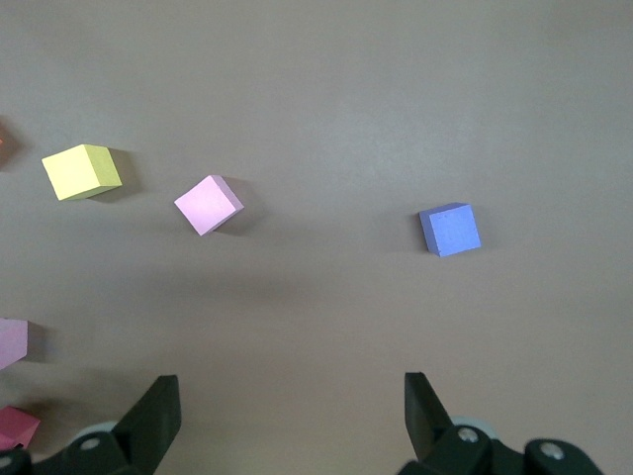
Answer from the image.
Where would you grab the purple block at (449, 225), its right or left side, to pull it in toward the middle of the image?
left
Someone behind the camera is looking at the pink block at (210, 203). Which way should they turn their head to see the purple block at (449, 225), right or left?
right
Between the pink block at (210, 203) and the image centre, which has the larger pixel x-coordinate, the centre or the object?
the centre
